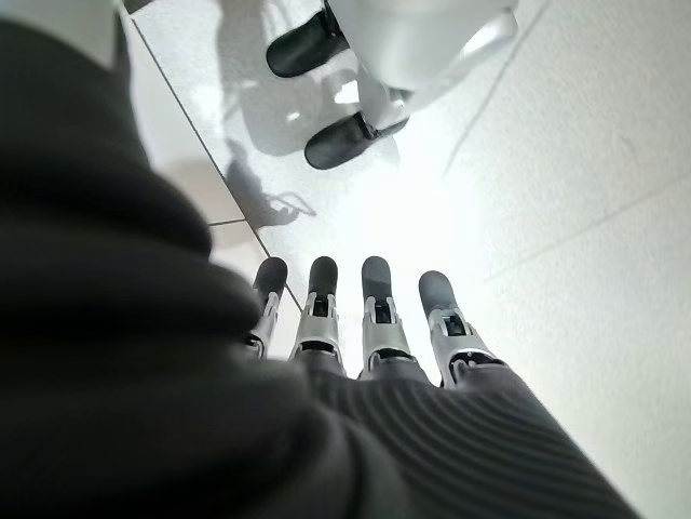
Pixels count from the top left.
Camera-to-point (x=301, y=50) range?

48.3 cm

point (x=255, y=256) or point (x=279, y=143) nearer to camera

Point (x=255, y=256)

So how far is point (x=544, y=182) from point (x=411, y=315)?

30.7 cm

depth from camera for point (x=544, y=182)

52.5 cm

Checking: how far is point (x=569, y=68) from point (x=279, y=143)?

46.9 cm

how far between point (x=415, y=311) and point (x=255, y=256)

30.6 cm

